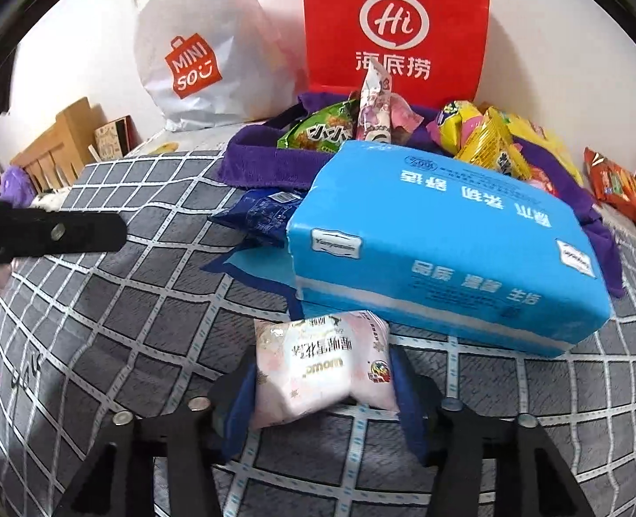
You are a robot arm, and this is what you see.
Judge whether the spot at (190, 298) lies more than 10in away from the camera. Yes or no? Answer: no
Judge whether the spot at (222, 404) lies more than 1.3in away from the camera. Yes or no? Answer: yes
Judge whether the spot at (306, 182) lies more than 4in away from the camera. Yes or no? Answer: yes
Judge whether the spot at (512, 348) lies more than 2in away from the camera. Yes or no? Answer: yes
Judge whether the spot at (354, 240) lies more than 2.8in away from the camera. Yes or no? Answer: yes
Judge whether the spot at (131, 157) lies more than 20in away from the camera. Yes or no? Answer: no
